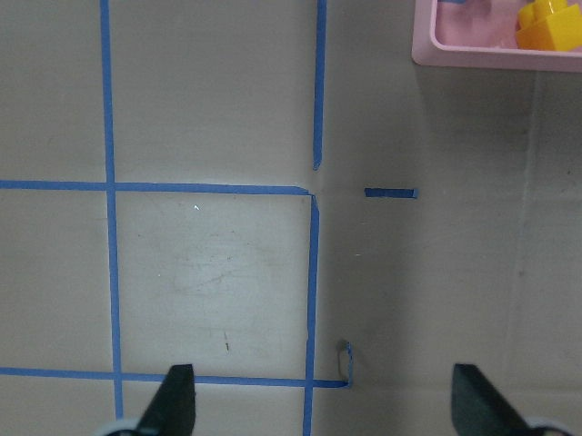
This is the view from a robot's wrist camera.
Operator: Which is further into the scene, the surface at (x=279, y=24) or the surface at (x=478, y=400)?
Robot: the surface at (x=279, y=24)
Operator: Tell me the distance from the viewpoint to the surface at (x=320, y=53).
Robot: approx. 46.7 cm
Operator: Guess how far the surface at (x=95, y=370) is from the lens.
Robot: approx. 53.1 cm
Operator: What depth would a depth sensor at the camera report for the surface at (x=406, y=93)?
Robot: approx. 47.1 cm
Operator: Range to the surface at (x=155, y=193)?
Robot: approx. 49.6 cm
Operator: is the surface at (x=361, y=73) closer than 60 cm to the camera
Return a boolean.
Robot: true
